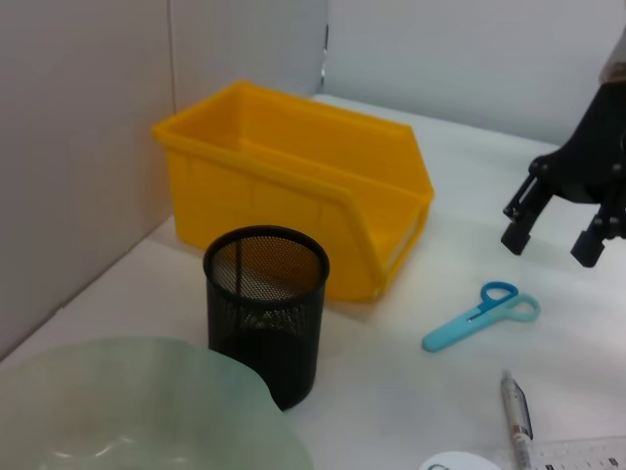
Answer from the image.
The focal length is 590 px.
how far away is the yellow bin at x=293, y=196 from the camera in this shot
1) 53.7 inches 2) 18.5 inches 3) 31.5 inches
2
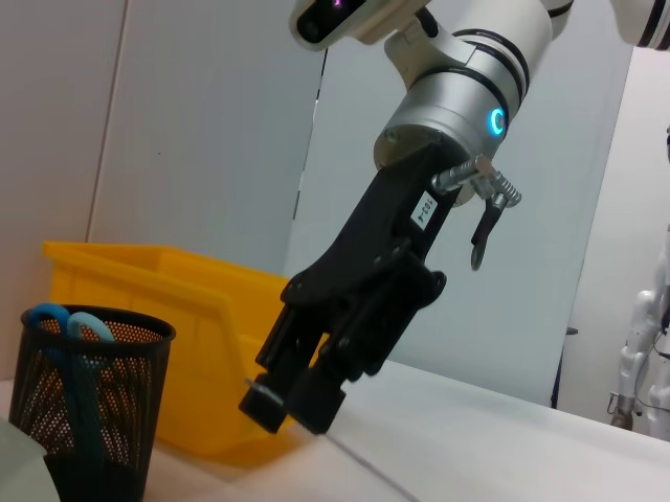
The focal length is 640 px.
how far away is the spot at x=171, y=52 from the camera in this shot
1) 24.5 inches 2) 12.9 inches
1
